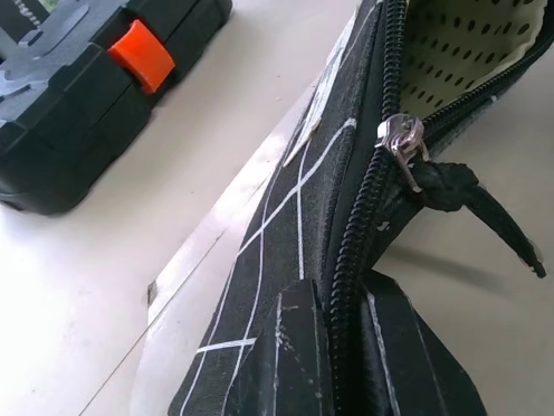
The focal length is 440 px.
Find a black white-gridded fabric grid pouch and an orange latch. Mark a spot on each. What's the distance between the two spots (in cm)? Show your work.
Black white-gridded fabric grid pouch: pixel (462, 56), depth ≈ 11.7 cm
Orange latch: pixel (140, 53), depth ≈ 28.0 cm
Offset in the image plane ≈ 16.4 cm
Depth offset = 28.0 − 11.7 = 16.3 cm
Straight-line distance = √(offset in the image plane² + depth offset²) = √(16.4² + 16.3²) = 23.1 cm
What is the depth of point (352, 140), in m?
0.09
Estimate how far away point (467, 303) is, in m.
0.14
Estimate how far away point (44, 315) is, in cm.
24.2
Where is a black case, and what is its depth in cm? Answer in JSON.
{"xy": [50, 117], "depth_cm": 25.2}
